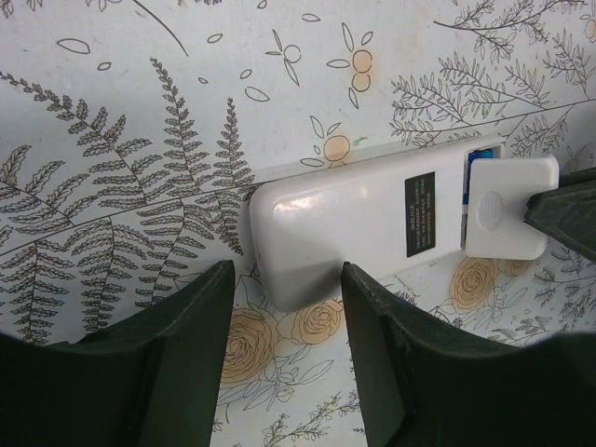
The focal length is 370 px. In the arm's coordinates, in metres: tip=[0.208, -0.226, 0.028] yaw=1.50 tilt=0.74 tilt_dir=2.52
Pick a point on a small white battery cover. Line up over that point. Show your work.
Small white battery cover: pixel (504, 183)
Spot straight below the gripper: (287, 270)
Gap right in the image ≈ 0.097 m
Gap up in the image ≈ 0.033 m
Image right, in the arm's axes = (cos(yaw), sin(yaw)) = (cos(1.50), sin(1.50)) = (0.071, 0.997)
Image up, in the arm's axes = (-sin(yaw), cos(yaw)) = (-0.997, 0.071)
Move = gap right * image right + gap up * image up = 0.097 * (0.071, 0.997) + 0.033 * (-0.997, 0.071) = (-0.026, 0.099) m
Goal = tip + move = (0.208, -0.226) + (-0.026, 0.099) = (0.182, -0.127) m
Length of the move = sqrt((-0.026)^2 + 0.099^2) = 0.102 m
Lined up already (within 0.02 m)? 0.102 >= 0.02, so no
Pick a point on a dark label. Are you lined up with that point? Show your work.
Dark label: pixel (421, 219)
Spot straight below the gripper: (287, 270)
Gap right in the image ≈ 0.062 m
Gap up in the image ≈ 0.017 m
Image right, in the arm's axes = (cos(yaw), sin(yaw)) = (cos(1.50), sin(1.50)) = (0.071, 0.997)
Image up, in the arm's axes = (-sin(yaw), cos(yaw)) = (-0.997, 0.071)
Move = gap right * image right + gap up * image up = 0.062 * (0.071, 0.997) + 0.017 * (-0.997, 0.071) = (-0.013, 0.063) m
Goal = tip + move = (0.208, -0.226) + (-0.013, 0.063) = (0.195, -0.163) m
Length of the move = sqrt((-0.013)^2 + 0.063^2) = 0.064 m
Lined up (within 0.02 m)? 0.064 >= 0.02, so no
